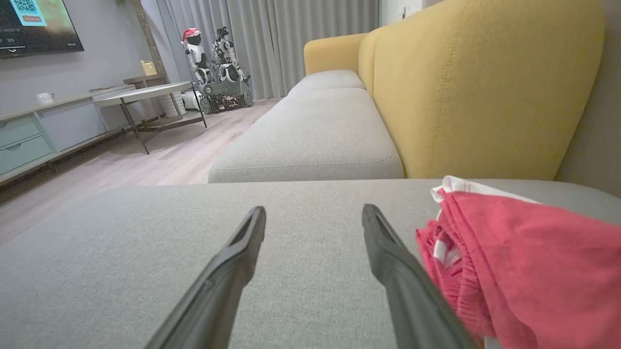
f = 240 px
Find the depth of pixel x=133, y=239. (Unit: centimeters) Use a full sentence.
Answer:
In this image, the depth of pixel x=133, y=239 is roughly 35.6 cm.
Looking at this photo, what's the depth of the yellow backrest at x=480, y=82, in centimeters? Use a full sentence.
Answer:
In camera coordinates, the yellow backrest at x=480, y=82 has a depth of 43.3 cm.
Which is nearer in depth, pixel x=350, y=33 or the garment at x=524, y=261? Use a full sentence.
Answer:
Of pixel x=350, y=33 and the garment at x=524, y=261, nearest the camera position is the garment at x=524, y=261.
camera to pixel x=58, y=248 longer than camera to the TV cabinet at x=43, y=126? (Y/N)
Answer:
N
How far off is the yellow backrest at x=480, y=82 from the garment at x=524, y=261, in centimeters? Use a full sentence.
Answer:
The real-world distance between the garment at x=524, y=261 and the yellow backrest at x=480, y=82 is approximately 40.5 cm.
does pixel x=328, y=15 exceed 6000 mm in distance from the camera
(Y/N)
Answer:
N
